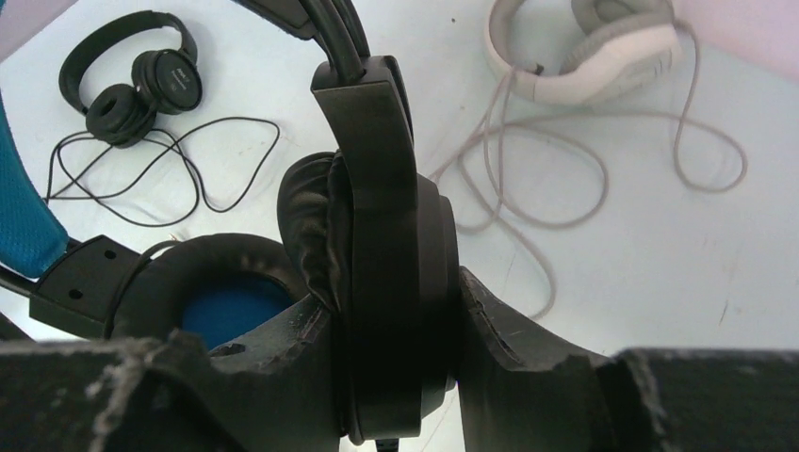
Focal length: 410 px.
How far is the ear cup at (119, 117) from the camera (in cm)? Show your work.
Real size ≈ 6.8 cm
Opposite edges: (97, 97), (142, 138)
Apparent size = sqrt((142 - 97)^2 + (138 - 97)^2) = 61 px
Depth = focal length * real size / apparent size = 410 * 6.8 / 61 = 45.7 cm
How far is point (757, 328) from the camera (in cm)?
38.5
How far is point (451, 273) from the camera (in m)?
0.115
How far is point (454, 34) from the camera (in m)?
0.513
